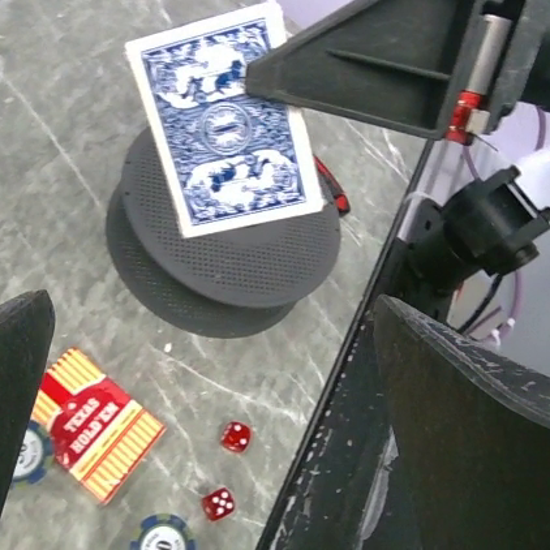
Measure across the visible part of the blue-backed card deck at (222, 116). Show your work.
True size ≈ 8.9 cm
Opposite edges: (202, 21), (246, 225)
Apparent size = sqrt((246 - 202)^2 + (225 - 21)^2) = 209 px
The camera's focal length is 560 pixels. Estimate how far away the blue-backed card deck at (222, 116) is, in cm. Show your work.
Depth = focal length * true size / apparent size = 560 * 8.9 / 209 = 23.8 cm
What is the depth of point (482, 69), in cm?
21.6
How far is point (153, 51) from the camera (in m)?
0.24
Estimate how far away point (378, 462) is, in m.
0.48
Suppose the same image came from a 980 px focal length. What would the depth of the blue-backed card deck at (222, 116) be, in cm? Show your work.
Depth = focal length * true size / apparent size = 980 * 8.9 / 209 = 41.7 cm
